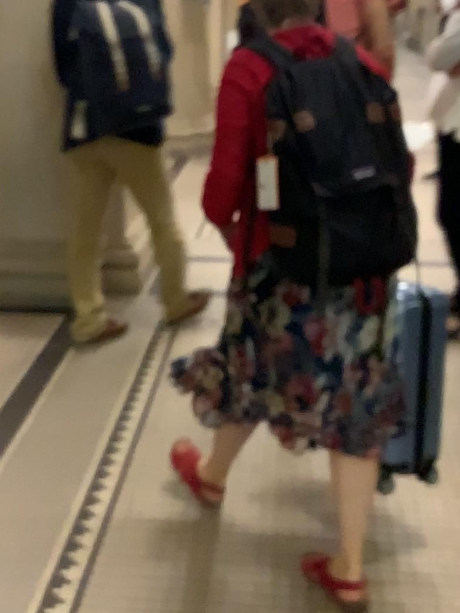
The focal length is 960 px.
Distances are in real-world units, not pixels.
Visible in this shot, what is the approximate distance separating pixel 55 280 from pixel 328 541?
225cm

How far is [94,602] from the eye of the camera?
2.36 meters

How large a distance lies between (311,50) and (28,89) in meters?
2.47

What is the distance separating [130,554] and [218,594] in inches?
11.4

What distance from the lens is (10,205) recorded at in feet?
14.5

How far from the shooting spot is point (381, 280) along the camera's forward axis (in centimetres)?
206

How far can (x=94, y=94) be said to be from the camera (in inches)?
142

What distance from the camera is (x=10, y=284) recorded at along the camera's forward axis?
4495 millimetres

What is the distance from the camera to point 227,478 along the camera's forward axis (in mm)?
2891

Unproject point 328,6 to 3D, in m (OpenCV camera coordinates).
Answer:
(0.35, -1.07, 3.43)

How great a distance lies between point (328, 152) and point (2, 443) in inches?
66.6

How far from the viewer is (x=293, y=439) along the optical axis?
230cm

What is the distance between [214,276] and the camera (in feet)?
14.7

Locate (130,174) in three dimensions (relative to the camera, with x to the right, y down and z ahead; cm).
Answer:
(-40, -53, 382)

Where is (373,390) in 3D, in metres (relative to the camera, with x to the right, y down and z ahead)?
(0.34, 0.20, 2.29)

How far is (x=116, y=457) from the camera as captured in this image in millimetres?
3078
